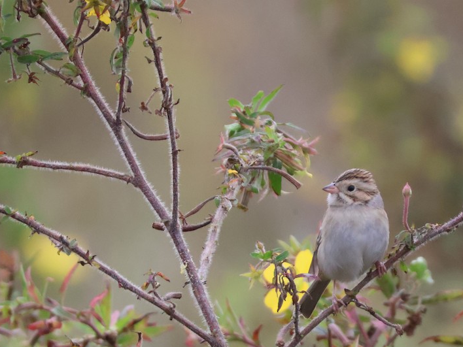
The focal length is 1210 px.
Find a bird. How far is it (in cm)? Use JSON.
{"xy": [348, 234], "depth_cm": 97.0}
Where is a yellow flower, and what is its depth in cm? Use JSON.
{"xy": [298, 281], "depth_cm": 81.3}
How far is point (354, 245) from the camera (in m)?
0.961
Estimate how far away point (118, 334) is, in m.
0.785
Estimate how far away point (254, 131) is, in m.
0.734
